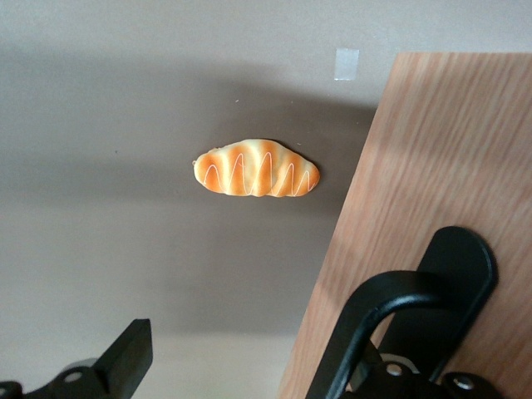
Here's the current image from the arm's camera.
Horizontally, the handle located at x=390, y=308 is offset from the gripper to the right.
